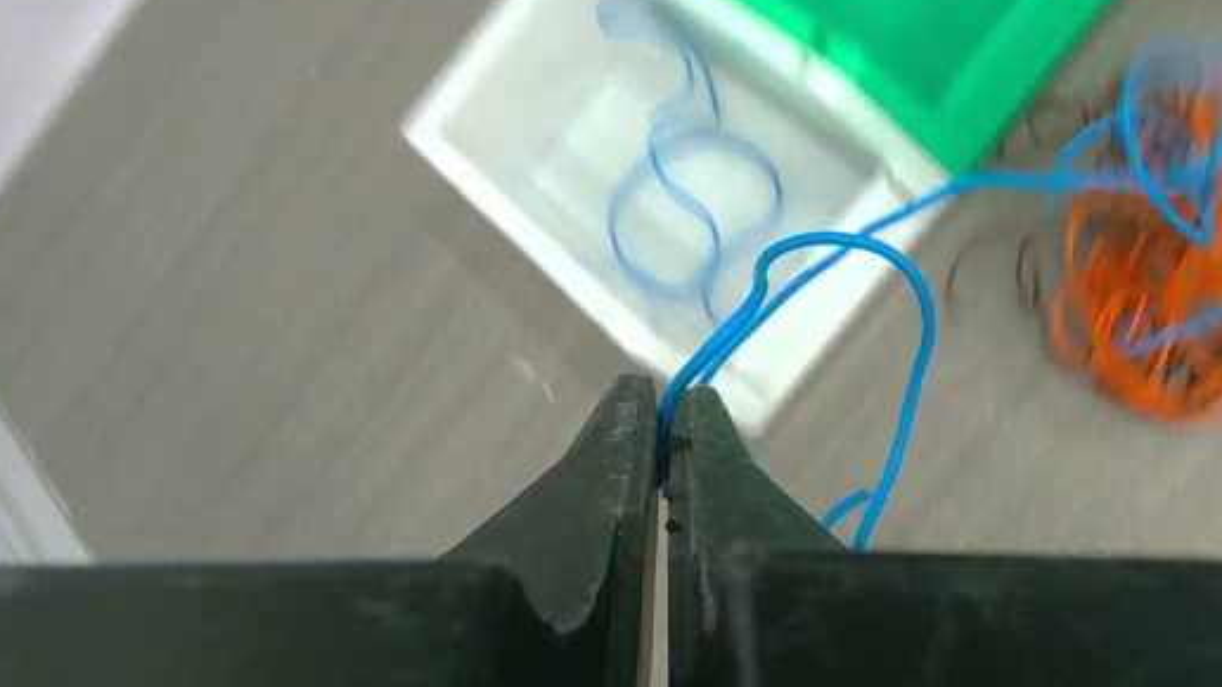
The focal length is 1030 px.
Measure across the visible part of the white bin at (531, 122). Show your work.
Physical size ≈ 12.0 cm
Opposite edges: (543, 269), (771, 29)
Apparent size = √((771 − 543)² + (269 − 29)²) = 331 px
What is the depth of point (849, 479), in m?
0.40
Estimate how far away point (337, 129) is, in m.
0.54
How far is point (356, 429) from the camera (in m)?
0.49
